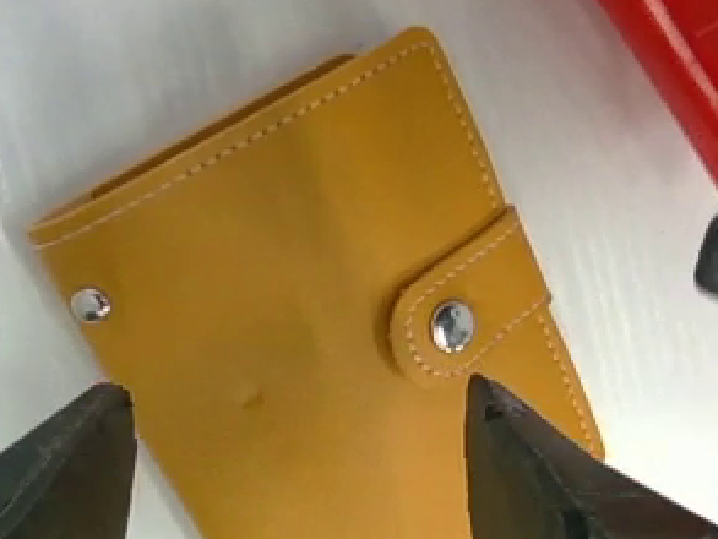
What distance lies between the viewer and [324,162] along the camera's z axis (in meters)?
0.171

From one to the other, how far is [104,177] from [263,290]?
1.37 inches

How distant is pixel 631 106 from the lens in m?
0.220

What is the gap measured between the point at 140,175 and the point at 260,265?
0.026 m

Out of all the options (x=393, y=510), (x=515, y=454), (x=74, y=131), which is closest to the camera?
(x=515, y=454)

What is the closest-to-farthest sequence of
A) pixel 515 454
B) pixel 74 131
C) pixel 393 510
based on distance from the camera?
pixel 515 454 → pixel 74 131 → pixel 393 510

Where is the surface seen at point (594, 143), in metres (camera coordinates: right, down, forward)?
(0.052, -0.028, 0.217)

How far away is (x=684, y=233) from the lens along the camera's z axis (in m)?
0.233

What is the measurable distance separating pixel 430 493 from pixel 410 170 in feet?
0.209

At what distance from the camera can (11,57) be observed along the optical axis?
6.22 inches

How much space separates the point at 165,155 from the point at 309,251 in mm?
31

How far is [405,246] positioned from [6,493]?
0.100m

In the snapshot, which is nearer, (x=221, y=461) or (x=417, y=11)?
(x=221, y=461)

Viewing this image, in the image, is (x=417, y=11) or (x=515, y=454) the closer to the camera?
(x=515, y=454)

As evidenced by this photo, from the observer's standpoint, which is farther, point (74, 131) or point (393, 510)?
point (393, 510)

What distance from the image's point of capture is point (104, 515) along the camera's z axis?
0.404 ft

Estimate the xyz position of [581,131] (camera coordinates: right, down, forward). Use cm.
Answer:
(4.9, -3.0, 21.5)

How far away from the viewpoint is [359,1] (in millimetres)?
186

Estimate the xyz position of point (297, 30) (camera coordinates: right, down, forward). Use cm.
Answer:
(-1.2, -4.5, 18.1)

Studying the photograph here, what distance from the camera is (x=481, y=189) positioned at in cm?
18.6

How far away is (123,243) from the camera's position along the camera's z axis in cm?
15.8

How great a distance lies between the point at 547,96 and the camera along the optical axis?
209 millimetres

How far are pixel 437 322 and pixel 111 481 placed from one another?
0.074 m
